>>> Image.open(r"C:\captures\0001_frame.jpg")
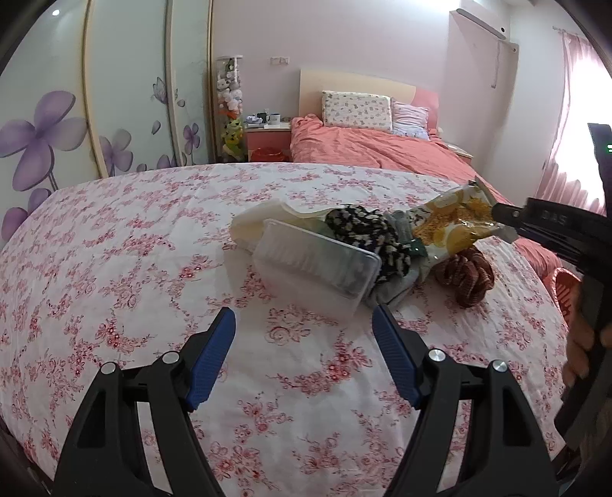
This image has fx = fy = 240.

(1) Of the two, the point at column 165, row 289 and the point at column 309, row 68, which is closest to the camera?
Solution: the point at column 165, row 289
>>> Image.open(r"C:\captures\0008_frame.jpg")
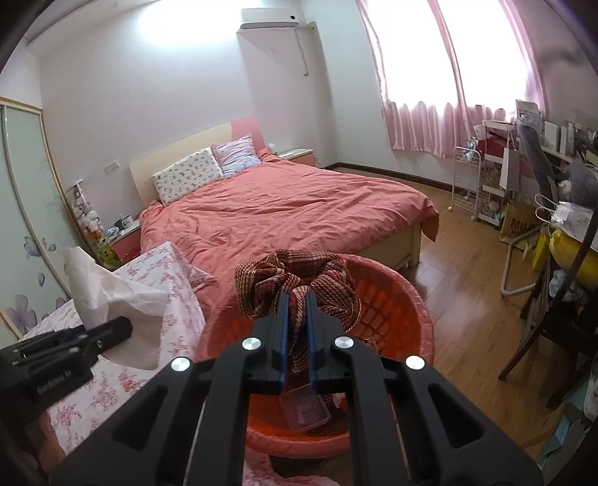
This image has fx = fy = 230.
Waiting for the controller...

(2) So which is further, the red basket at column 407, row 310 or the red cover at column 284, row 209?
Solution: the red cover
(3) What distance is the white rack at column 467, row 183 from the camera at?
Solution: 1692 millimeters
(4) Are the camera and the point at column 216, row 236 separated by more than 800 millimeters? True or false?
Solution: true
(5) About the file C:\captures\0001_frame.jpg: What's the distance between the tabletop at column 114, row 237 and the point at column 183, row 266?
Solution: 150 millimeters
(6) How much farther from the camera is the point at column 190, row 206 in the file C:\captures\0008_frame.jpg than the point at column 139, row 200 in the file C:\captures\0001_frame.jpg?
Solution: 1347 millimeters
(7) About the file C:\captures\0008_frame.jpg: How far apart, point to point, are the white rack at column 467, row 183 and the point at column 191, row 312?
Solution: 2349 millimeters
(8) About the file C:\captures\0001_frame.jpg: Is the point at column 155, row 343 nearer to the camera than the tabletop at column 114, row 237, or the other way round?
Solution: the point at column 155, row 343
